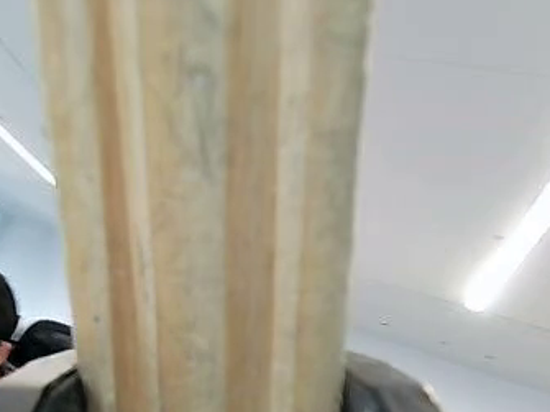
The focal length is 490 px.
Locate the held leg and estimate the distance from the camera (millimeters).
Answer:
[207,209], 69 millimeters

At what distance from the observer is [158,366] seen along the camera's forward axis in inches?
2.76

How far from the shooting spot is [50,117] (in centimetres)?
7.3

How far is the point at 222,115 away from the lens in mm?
70

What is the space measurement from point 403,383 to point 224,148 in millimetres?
44

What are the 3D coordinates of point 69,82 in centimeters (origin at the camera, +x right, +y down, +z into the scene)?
(-2.9, -1.7, 7.2)

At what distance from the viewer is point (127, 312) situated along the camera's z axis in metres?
0.070

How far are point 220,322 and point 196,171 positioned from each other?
0.021m

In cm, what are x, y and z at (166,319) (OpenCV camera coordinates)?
(-1.6, 1.6, 6.9)

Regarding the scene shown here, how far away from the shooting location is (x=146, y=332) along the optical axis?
0.070 metres

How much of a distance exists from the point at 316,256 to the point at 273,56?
0.087 ft

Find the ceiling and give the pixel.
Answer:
(511, 77)

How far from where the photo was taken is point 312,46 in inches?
2.78

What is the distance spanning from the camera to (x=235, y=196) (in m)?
0.069

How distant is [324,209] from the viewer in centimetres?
7.2

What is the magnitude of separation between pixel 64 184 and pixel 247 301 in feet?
0.105
